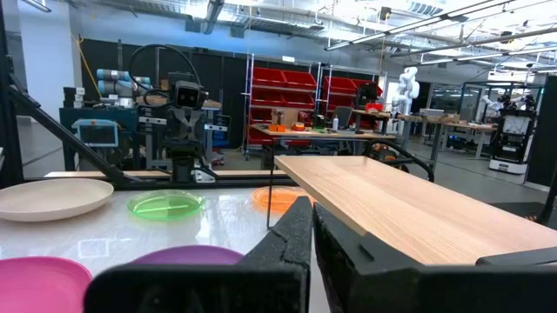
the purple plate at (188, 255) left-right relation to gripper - left
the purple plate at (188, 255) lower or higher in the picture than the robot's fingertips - lower
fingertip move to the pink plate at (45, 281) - 28.6 centimeters left / 19.6 centimeters down / 16.1 centimeters forward
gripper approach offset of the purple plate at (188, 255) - 22.2 centimeters
